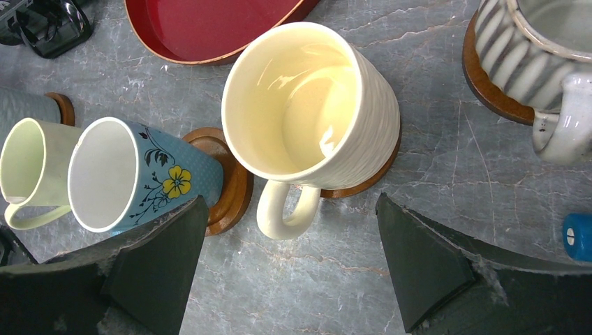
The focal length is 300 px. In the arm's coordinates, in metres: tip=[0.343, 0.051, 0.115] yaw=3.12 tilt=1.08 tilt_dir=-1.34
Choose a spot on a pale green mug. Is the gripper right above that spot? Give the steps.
Pale green mug: pixel (27, 146)
Going straight down, the gripper lands at: (347, 205)
Gap right in the image ≈ -0.321 m
Gap up in the image ≈ 0.062 m
Image right, in the arm's axes = (cos(yaw), sin(yaw)) = (cos(3.12), sin(3.12)) = (-1.000, 0.022)
Image up, in the arm's axes = (-sin(yaw), cos(yaw)) = (-0.022, -1.000)
Move = gap right × image right + gap up × image up = -0.321 × (-1.000, 0.022) + 0.062 × (-0.022, -1.000) = (0.320, -0.069) m
New position = tip + move = (0.343, 0.051) + (0.320, -0.069) = (0.663, -0.018) m
Length of the move = √(0.320² + (-0.069)²) = 0.327 m
Lined up (within 0.02 m)? 0.327 ≥ 0.02, so no
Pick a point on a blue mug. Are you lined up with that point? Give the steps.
Blue mug: pixel (138, 171)
Going straight down, the gripper lands at: (347, 205)
Gap right in the image ≈ -0.106 m
Gap up in the image ≈ 0.021 m
Image right, in the arm's axes = (cos(yaw), sin(yaw)) = (cos(3.12), sin(3.12)) = (-1.000, 0.022)
Image up, in the arm's axes = (-sin(yaw), cos(yaw)) = (-0.022, -1.000)
Move = gap right × image right + gap up × image up = -0.106 × (-1.000, 0.022) + 0.021 × (-0.022, -1.000) = (0.106, -0.023) m
New position = tip + move = (0.343, 0.051) + (0.106, -0.023) = (0.449, 0.028) m
Length of the move = √(0.106² + (-0.023)²) = 0.108 m
Lined up (within 0.02 m)? 0.108 ≥ 0.02, so no
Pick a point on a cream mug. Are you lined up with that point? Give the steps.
Cream mug: pixel (311, 125)
Going straight down, the gripper lands at: (347, 205)
Gap right in the image ≈ -0.024 m
Gap up in the image ≈ 0.065 m
Image right, in the arm's axes = (cos(yaw), sin(yaw)) = (cos(3.12), sin(3.12)) = (-1.000, 0.022)
Image up, in the arm's axes = (-sin(yaw), cos(yaw)) = (-0.022, -1.000)
Move = gap right × image right + gap up × image up = -0.024 × (-1.000, 0.022) + 0.065 × (-0.022, -1.000) = (0.023, -0.066) m
New position = tip + move = (0.343, 0.051) + (0.023, -0.066) = (0.366, -0.015) m
Length of the move = √(0.023² + (-0.066)²) = 0.070 m
Lined up (within 0.02 m)? 0.070 ≥ 0.02, so no
